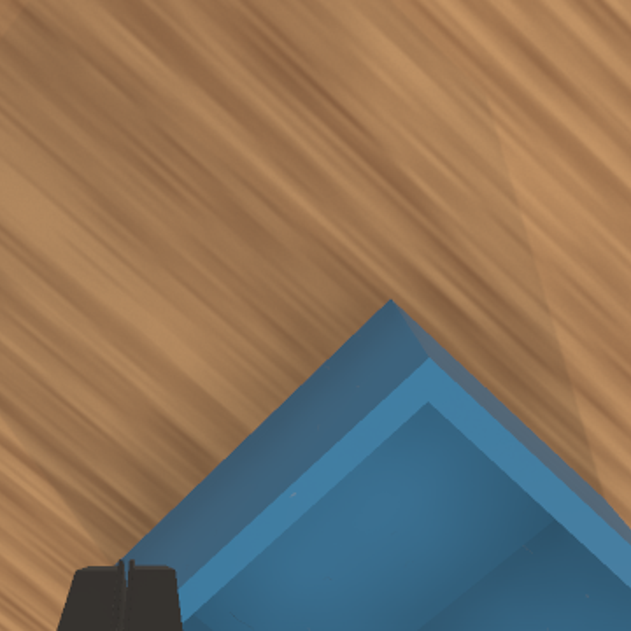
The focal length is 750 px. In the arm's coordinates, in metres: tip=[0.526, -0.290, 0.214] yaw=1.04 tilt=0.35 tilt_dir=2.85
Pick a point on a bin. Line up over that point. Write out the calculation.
Bin: at (404, 514)
Where the gripper would land: (209, 307)
Error right in the image ≈ 0.064 m
Error up in the image ≈ -0.069 m
Image right, in the arm's axes = (cos(yaw), sin(yaw)) = (cos(1.04), sin(1.04)) = (0.506, 0.862)
Image up, in the arm's axes = (-sin(yaw), cos(yaw)) = (-0.862, 0.506)
Move = error right × image right + error up × image up = 0.064 × (0.506, 0.862) + (-0.069) × (-0.862, 0.506) = (0.092, 0.020) m
New position = tip + move = (0.526, -0.290) + (0.092, 0.020) = (0.618, -0.270) m
Length of the move = √(0.092² + 0.020²) = 0.094 m
Lined up before the move (within 0.02 m)? 0.094 ≥ 0.02, so no
